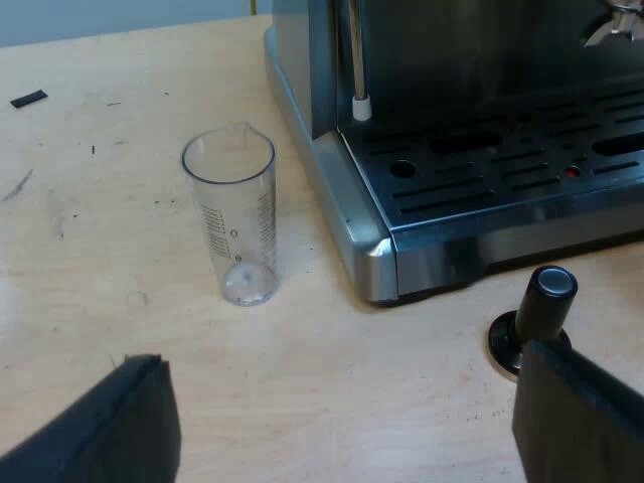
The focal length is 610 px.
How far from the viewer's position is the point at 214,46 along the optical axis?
0.640 meters

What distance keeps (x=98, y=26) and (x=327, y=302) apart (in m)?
0.805

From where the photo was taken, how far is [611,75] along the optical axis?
49.3cm

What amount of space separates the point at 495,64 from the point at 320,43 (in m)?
0.137

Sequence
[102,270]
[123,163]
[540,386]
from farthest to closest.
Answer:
[123,163] → [102,270] → [540,386]

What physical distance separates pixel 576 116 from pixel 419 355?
22.6cm

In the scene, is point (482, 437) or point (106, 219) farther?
point (106, 219)

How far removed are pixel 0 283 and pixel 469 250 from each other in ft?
1.047

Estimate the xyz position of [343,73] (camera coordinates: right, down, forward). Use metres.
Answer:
(0.009, -0.125, 0.418)

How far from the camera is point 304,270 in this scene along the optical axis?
1.419ft

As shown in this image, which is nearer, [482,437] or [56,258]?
[482,437]

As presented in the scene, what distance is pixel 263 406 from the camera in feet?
1.185

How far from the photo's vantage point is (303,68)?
1.424ft

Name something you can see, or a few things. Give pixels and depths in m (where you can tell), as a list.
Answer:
- steam wand [356, 60]: 0.390 m
- slotted drip tray [503, 171]: 0.418 m
- glass [231, 216]
- machine [302, 101]: 0.458 m
- table [91, 231]: 0.459 m
- tamper [541, 312]: 0.338 m

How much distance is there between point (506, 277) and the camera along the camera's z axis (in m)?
0.427

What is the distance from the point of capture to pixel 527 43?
0.447m

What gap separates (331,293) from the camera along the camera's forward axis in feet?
1.372

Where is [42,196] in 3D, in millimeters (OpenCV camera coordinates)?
(-226, -47, 485)
